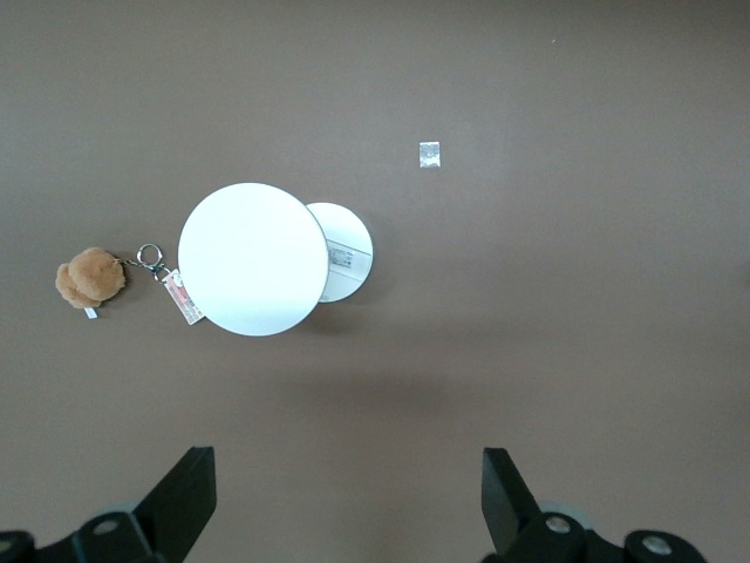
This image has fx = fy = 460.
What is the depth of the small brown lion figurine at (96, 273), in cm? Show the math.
Actual size: about 7.5 cm
Edges: (63, 296), (117, 260)
Apparent size = sqrt((117 - 63)^2 + (296 - 260)^2) = 65 px
Distance = focal length * actual size / apparent size = 460 * 7.5 / 65 = 53.1 cm
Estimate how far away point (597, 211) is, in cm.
55.1
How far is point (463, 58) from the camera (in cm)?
53.2
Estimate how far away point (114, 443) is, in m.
0.603
